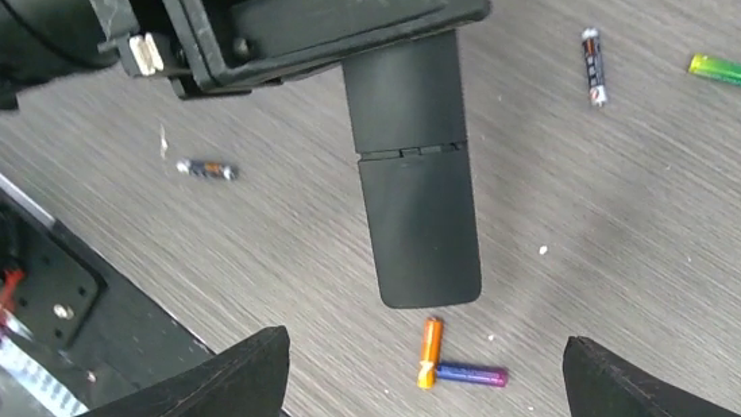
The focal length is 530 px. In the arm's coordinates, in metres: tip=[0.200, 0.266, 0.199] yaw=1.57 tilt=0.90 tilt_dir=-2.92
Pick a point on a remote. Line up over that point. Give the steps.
Remote: at (421, 226)
Spot straight below the gripper: (506, 309)
Error right in the picture ≈ -0.010 m
Error up in the picture ≈ 0.036 m
Picture right, in the arm's axes = (cos(yaw), sin(yaw)) = (cos(1.57), sin(1.57)) = (0.001, 1.000)
Picture up, in the arm's axes = (-sin(yaw), cos(yaw)) = (-1.000, 0.001)
Move = error right · picture right + error up · picture up = -0.010 · (0.001, 1.000) + 0.036 · (-1.000, 0.001) = (-0.036, -0.010) m
Target = tip + move = (0.200, 0.266) + (-0.036, -0.010) = (0.164, 0.256) m
Length of the move = √((-0.036)² + (-0.010)²) = 0.037 m
Lined up already (within 0.02 m)? 0.037 ≥ 0.02, so no
